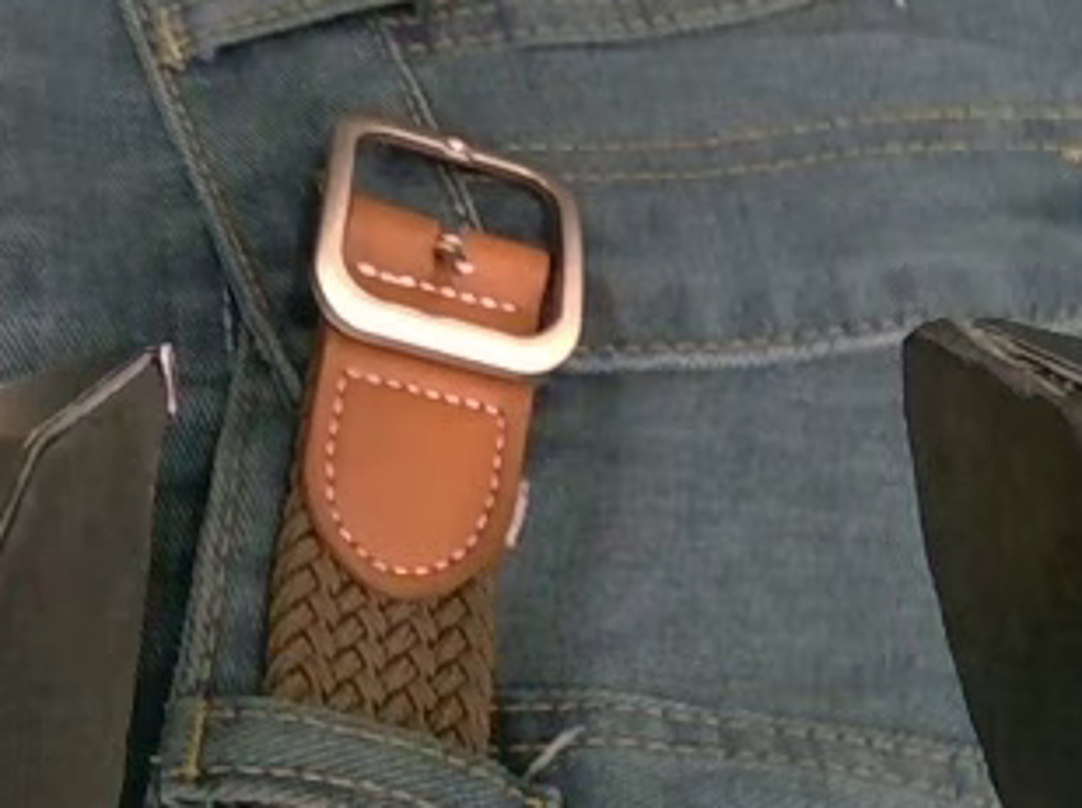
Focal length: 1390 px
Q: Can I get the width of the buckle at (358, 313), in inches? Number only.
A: 1.4
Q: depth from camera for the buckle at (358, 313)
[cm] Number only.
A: 16.7
